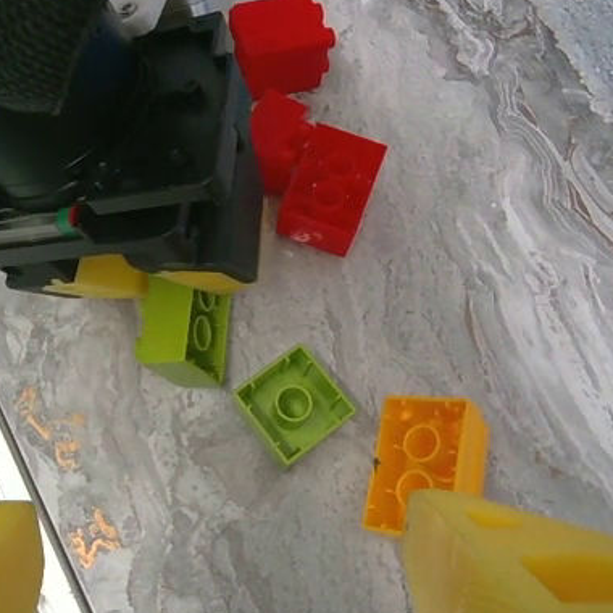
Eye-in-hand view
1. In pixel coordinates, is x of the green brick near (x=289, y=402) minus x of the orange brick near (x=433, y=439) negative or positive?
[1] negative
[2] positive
1
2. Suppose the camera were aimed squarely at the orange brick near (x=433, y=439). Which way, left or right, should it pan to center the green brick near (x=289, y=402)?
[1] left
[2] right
1
